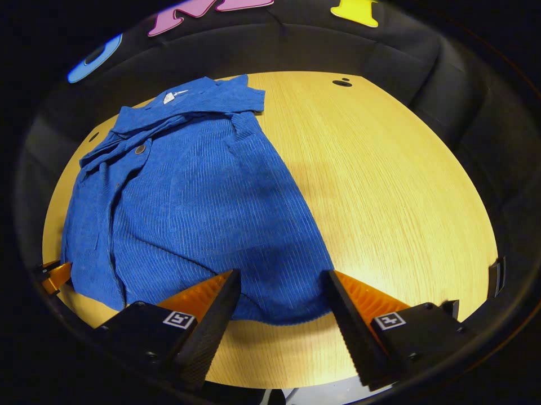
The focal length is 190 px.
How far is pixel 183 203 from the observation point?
17.3 cm

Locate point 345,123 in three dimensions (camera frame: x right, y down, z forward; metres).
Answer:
(0.123, -0.150, 0.254)

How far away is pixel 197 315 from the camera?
0.07 metres

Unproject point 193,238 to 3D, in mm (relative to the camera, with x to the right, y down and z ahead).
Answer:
(-71, 37, 152)

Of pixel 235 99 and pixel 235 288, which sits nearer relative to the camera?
pixel 235 288

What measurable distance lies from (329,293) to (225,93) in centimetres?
40.1

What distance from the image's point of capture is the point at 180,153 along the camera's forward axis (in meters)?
0.22

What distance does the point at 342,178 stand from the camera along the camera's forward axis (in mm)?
193

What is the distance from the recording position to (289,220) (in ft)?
0.51

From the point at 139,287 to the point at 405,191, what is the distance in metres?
0.31

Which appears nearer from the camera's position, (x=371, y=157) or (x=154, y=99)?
(x=371, y=157)

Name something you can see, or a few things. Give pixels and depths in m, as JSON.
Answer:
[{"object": "garment", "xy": [195, 197], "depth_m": 0.176}]

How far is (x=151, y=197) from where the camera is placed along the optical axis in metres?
0.18

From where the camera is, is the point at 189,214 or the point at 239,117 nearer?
the point at 189,214

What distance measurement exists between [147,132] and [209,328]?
1.067 ft

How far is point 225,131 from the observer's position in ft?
0.78

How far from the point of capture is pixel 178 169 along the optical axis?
20.0 cm

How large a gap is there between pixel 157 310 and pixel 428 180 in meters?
0.33
